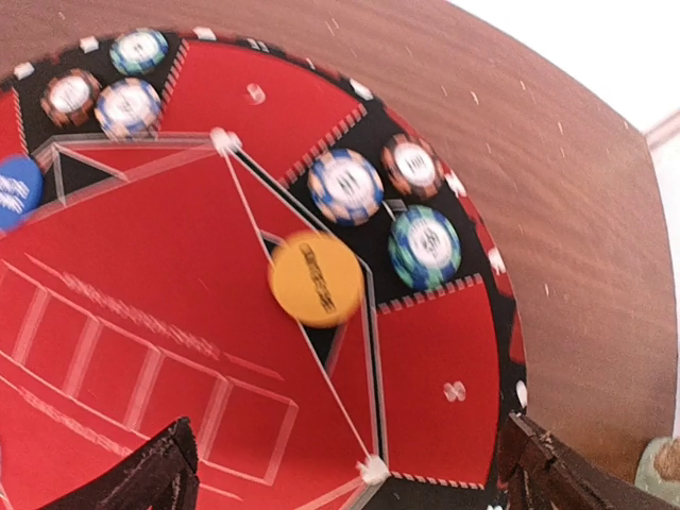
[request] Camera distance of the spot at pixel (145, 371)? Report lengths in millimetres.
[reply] 151 millimetres
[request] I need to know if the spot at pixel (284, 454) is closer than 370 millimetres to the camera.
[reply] yes
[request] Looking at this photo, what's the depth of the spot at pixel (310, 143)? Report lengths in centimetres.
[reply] 21.6 centimetres
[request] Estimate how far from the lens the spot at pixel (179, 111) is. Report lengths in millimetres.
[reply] 198 millimetres
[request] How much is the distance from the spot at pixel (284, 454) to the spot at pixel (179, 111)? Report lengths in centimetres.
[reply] 20.6 centimetres
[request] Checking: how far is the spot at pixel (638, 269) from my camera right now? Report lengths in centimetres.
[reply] 28.7 centimetres
